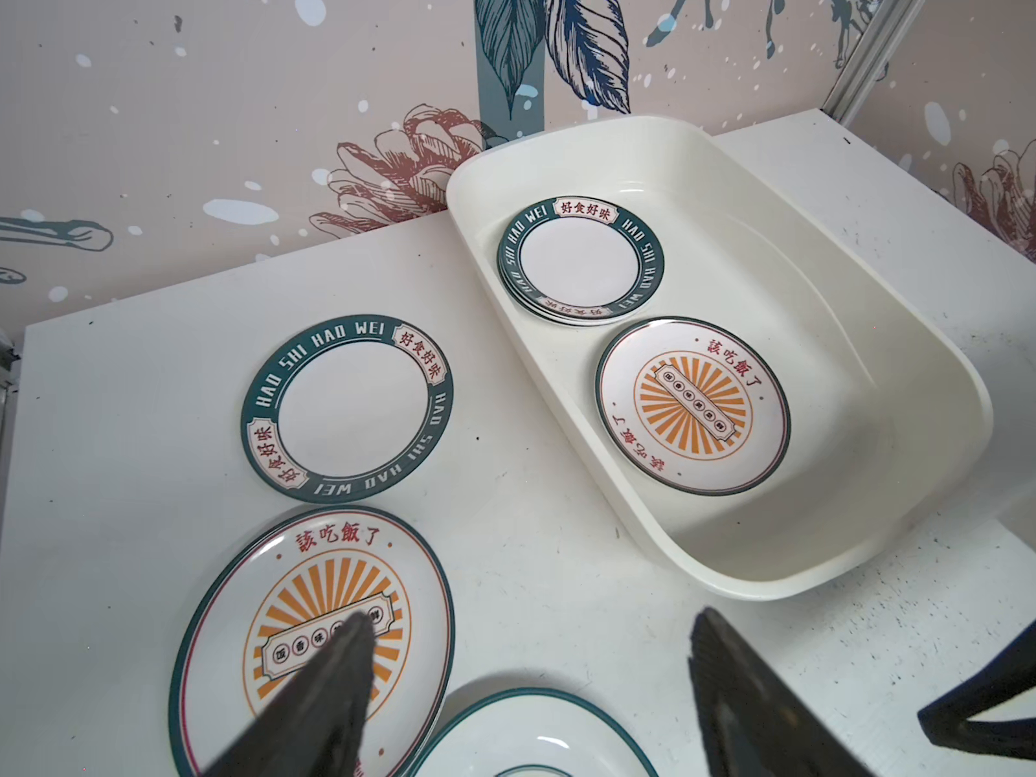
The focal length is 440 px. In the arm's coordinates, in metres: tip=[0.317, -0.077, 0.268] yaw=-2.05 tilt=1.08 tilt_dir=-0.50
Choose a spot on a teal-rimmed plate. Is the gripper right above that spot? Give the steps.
Teal-rimmed plate: pixel (531, 732)
Going straight down, the gripper lands at: (512, 684)
Gap right in the picture ≈ 0.012 m
Gap up in the picture ≈ -0.025 m
Picture right, in the arm's axes = (cos(yaw), sin(yaw)) = (cos(-2.05), sin(-2.05)) = (-0.461, -0.887)
Picture up, in the arm's axes = (-sin(yaw), cos(yaw)) = (0.887, -0.461)
Move = gap right · picture right + gap up · picture up = 0.012 · (-0.461, -0.887) + (-0.025) · (0.887, -0.461) = (-0.028, 0.001) m
Target = tip + move = (0.317, -0.077) + (-0.028, 0.001) = (0.289, -0.076) m
Distance to move = √((-0.028)² + 0.001²) = 0.028 m
Lined up (within 0.02 m)? 0.028 ≥ 0.02, so no
